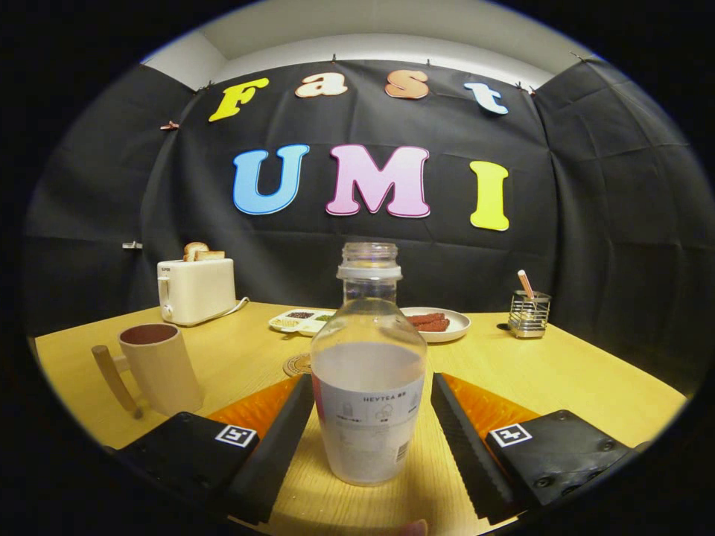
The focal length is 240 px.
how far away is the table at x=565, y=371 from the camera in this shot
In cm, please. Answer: 22.9 cm
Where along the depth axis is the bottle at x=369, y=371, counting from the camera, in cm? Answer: 10.0 cm
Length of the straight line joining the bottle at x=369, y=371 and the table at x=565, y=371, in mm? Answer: 350 mm
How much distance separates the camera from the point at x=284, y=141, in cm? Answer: 80.5 cm
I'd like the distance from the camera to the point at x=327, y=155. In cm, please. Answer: 79.2 cm
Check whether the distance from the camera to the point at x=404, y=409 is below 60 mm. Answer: no
